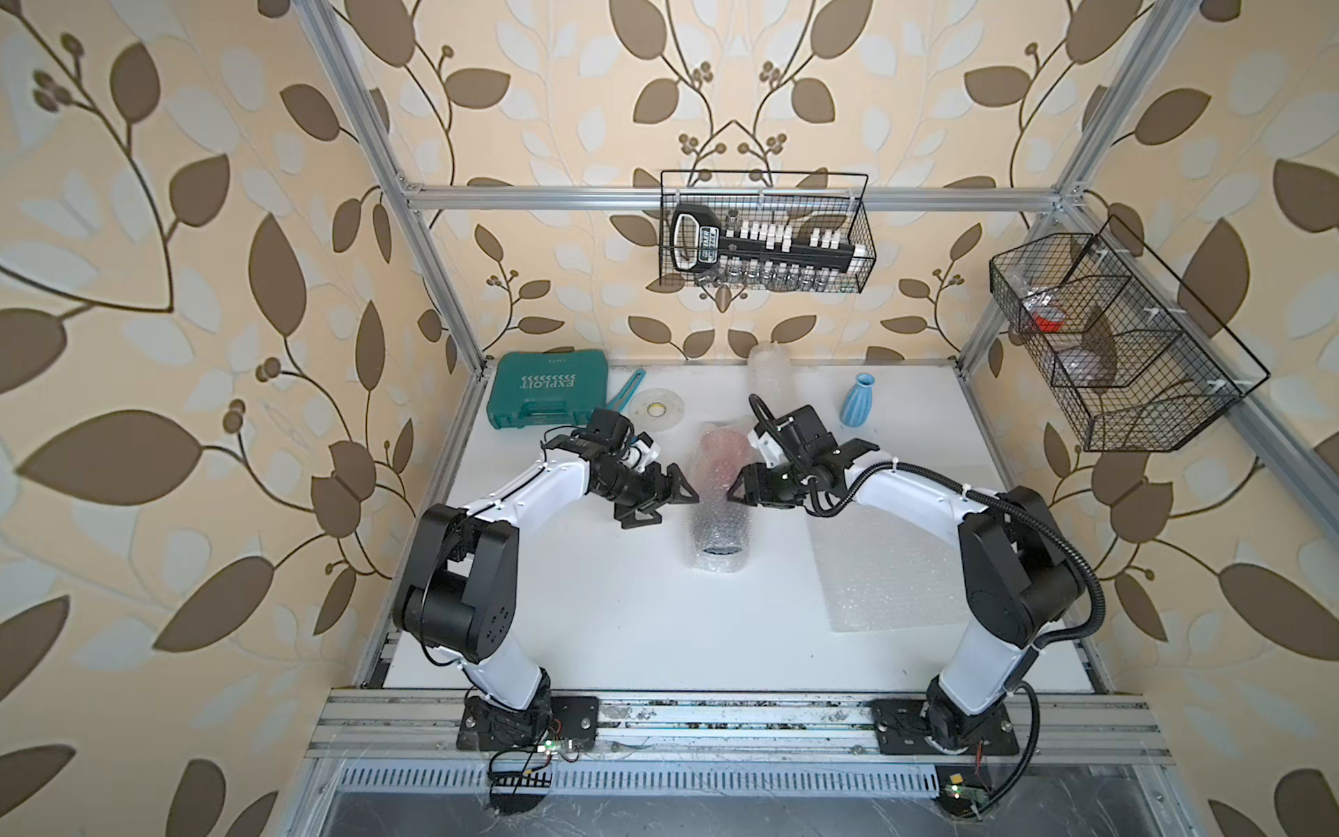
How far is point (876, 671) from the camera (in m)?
0.820
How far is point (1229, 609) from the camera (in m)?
0.657
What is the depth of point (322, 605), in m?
0.771
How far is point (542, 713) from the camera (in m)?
0.675
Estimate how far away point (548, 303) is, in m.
1.126
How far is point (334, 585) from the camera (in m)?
0.789
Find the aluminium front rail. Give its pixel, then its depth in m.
(344, 723), 0.771 m
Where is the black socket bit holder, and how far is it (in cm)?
(700, 239), 85.7 cm
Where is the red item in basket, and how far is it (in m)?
(1049, 327), 0.830 m
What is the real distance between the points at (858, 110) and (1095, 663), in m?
0.996
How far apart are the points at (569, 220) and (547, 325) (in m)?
0.275
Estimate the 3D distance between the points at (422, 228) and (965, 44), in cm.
96.9
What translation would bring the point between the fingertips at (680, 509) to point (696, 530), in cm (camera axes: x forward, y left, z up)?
-1.9, -2.7, -3.1
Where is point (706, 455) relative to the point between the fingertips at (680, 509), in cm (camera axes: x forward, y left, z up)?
9.0, -4.7, 8.5
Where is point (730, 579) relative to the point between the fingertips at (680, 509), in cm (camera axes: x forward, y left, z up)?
2.8, -8.7, -12.7
